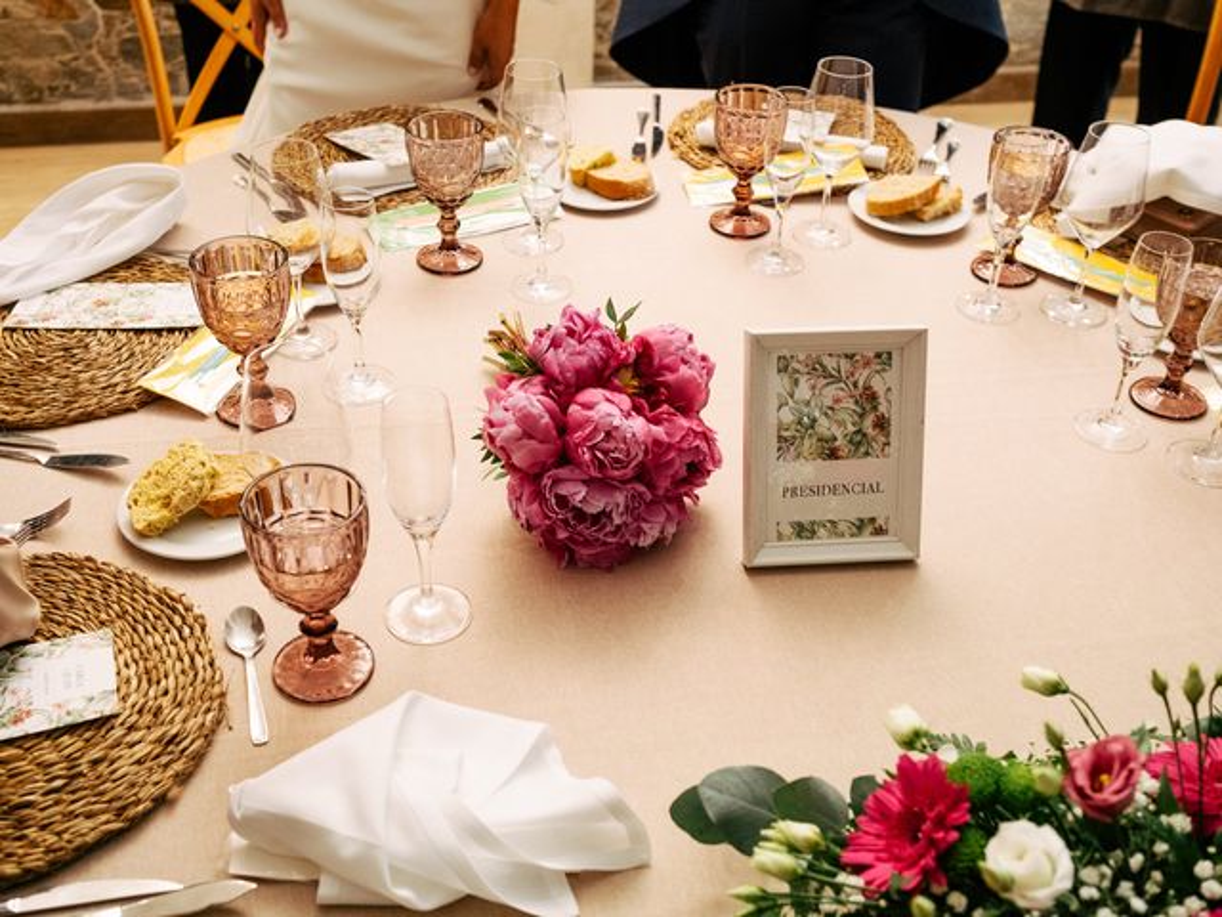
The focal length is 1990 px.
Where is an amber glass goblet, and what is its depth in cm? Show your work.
Position in the image: (312, 572)
Edges: (296, 465), (327, 700)
Size in the image = √((327 - 296)² + (700 - 465)²) = 237 px
True size ≈ 17.7 cm
Distance from the camera = focal length · true size / size in the image = 1990 · 17.7 / 237 = 148.6 cm
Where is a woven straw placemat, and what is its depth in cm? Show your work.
Position in the image: (711, 159)
Edges: (667, 134), (915, 149)
Size in the image = √((915 - 667)² + (149 - 134)²) = 248 px
True size ≈ 29.1 cm
Distance from the camera = focal length · true size / size in the image = 1990 · 29.1 / 248 = 233.5 cm
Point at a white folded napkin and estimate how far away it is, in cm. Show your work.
Position in the image: (795, 142)
Edges: (695, 130), (886, 153)
Size in the image = √((886 - 695)² + (153 - 130)²) = 192 px
True size ≈ 21.9 cm
Distance from the camera = focal length · true size / size in the image = 1990 · 21.9 / 192 = 227.0 cm
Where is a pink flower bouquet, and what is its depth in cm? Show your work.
Position in the image: (600, 432)
Edges: (577, 310), (621, 562)
Size in the image = √((621 - 577)² + (562 - 310)²) = 256 px
True size ≈ 20.3 cm
Distance from the camera = focal length · true size / size in the image = 1990 · 20.3 / 256 = 157.8 cm
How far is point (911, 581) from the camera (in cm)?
159.5
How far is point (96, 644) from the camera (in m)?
1.504
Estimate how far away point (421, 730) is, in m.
1.407
